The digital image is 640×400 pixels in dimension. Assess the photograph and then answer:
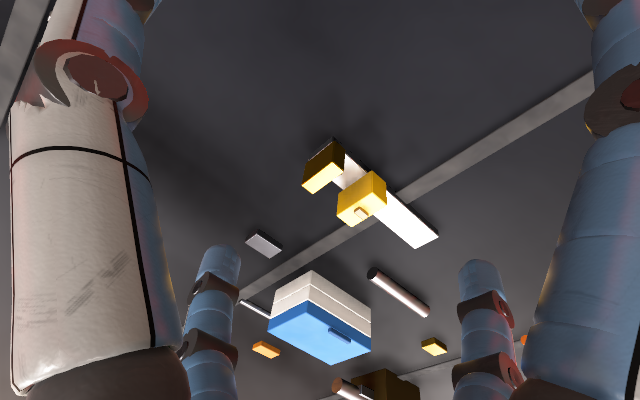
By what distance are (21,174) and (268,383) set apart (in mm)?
958

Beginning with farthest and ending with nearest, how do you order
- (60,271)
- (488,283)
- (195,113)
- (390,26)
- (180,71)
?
(195,113) → (180,71) → (390,26) → (488,283) → (60,271)

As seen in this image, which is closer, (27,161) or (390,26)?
(27,161)

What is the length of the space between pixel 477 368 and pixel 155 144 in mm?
422

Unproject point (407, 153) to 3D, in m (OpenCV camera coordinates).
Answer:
(0.098, -0.052, 0.416)

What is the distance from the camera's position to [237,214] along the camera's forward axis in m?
0.509

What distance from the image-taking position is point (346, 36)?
338 millimetres

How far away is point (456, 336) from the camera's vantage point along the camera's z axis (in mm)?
669

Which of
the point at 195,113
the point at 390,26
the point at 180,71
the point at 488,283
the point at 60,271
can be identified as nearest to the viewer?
the point at 60,271

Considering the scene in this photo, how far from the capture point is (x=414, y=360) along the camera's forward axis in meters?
0.746

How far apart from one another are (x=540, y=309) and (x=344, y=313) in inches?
21.71

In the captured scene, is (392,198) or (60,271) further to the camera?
(392,198)

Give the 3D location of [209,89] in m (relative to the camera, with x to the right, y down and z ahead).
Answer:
(-0.115, -0.115, 0.386)

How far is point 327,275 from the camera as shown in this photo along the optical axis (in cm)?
58.3

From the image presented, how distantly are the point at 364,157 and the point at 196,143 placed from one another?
0.647ft

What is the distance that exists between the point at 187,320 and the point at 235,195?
1.145 ft

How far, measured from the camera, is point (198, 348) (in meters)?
0.125

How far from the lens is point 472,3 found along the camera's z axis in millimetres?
310

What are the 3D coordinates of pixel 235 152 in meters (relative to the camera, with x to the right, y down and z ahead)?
(-0.100, -0.056, 0.438)

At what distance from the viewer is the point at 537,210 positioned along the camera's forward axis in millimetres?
454

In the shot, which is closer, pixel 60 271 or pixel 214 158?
pixel 60 271

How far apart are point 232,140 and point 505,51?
0.291 m

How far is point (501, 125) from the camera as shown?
38.2cm
